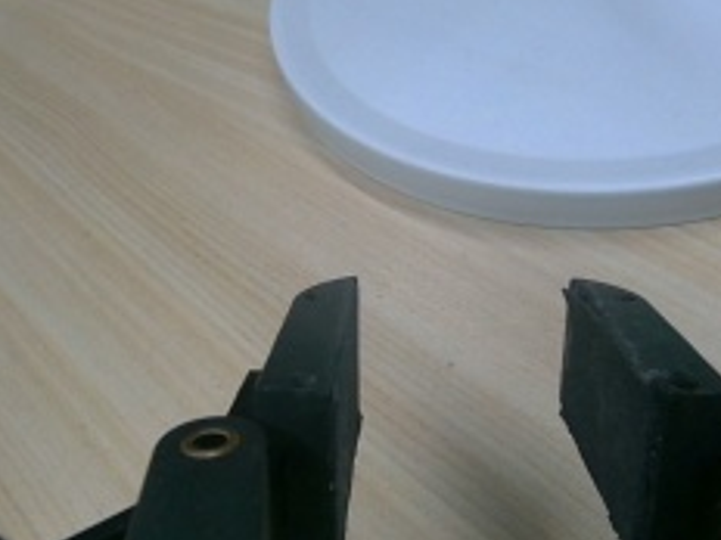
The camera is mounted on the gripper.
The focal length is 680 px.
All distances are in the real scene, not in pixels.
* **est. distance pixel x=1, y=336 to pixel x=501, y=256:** 13.1 centimeters
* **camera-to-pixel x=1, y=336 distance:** 18.2 centimeters
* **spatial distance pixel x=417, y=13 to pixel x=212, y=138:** 7.3 centimeters
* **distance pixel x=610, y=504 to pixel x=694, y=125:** 11.0 centimeters
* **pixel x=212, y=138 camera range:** 21.1 centimeters
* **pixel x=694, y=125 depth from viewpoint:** 15.5 centimeters
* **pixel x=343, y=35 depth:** 21.0 centimeters
